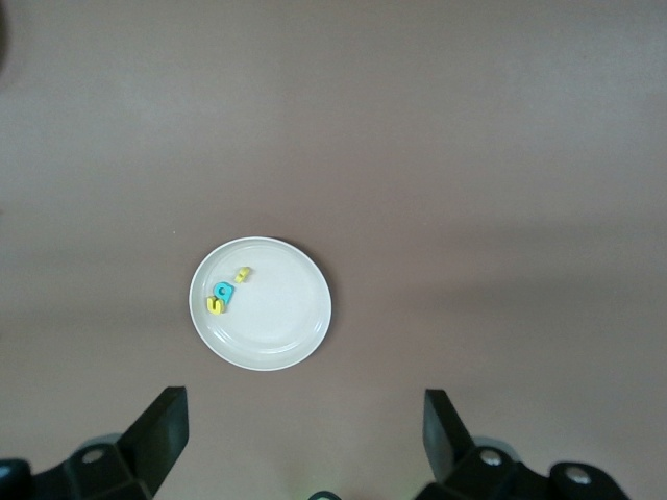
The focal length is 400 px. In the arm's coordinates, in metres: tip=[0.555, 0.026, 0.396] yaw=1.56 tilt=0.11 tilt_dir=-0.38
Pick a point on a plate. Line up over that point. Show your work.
Plate: at (274, 322)
Where the gripper would land: (337, 230)
Error right in the picture ~ -0.094 m
Error up in the picture ~ -0.135 m
Picture right, in the arm's axes = (cos(yaw), sin(yaw)) = (cos(1.56), sin(1.56)) = (0.011, 1.000)
Picture up, in the arm's axes = (-sin(yaw), cos(yaw)) = (-1.000, 0.011)
Move = error right * picture right + error up * picture up = -0.094 * (0.011, 1.000) + (-0.135) * (-1.000, 0.011) = (0.134, -0.095) m
New position = tip + move = (0.555, 0.026) + (0.134, -0.095) = (0.689, -0.069) m
Distance to move = sqrt(0.134**2 + (-0.095)**2) = 0.164 m
Already lined up (within 0.02 m)? 0.164 >= 0.02, so no
